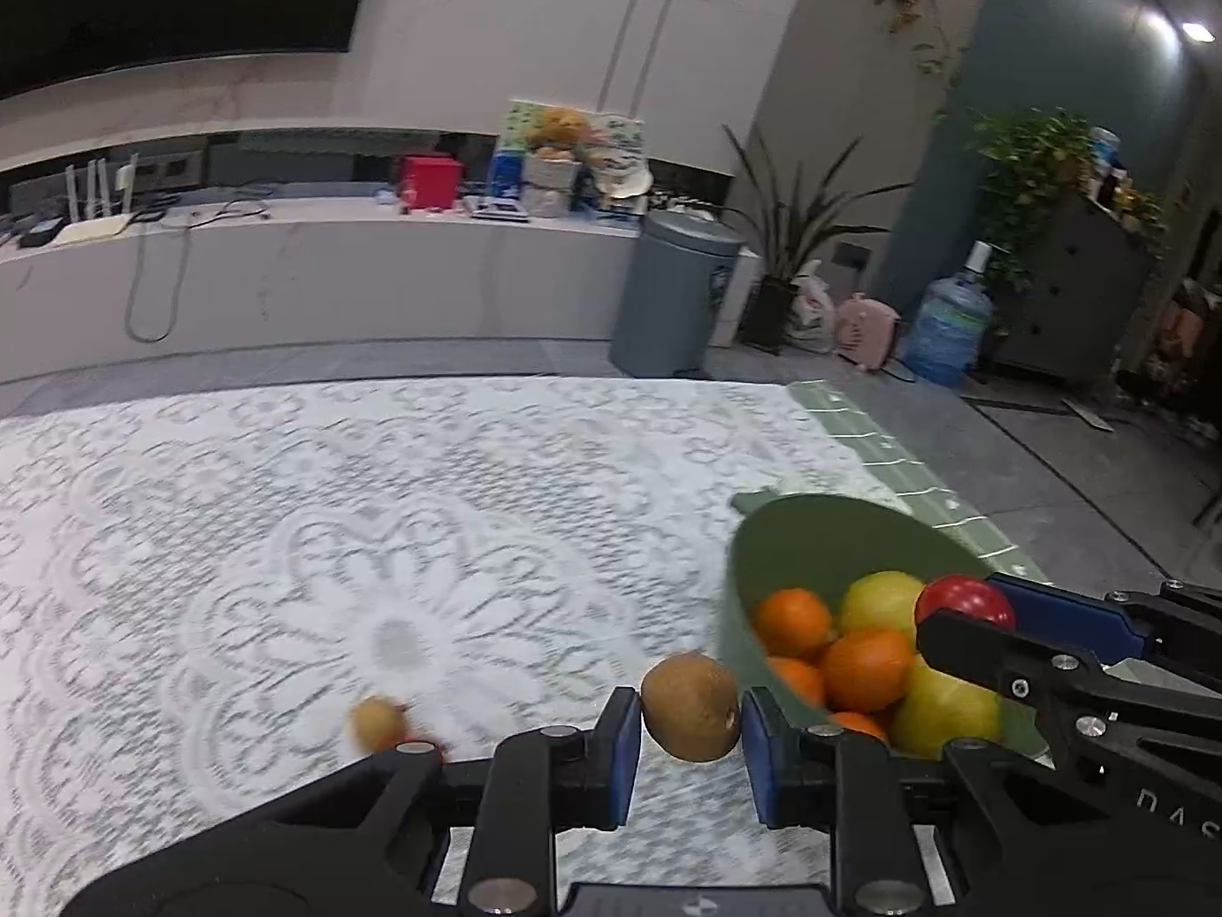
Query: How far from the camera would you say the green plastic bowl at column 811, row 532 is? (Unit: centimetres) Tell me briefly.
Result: Maybe 38.4 centimetres.
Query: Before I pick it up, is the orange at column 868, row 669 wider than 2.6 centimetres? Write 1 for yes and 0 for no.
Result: 1
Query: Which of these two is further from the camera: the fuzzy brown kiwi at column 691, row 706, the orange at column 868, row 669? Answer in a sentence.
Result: It's the orange.
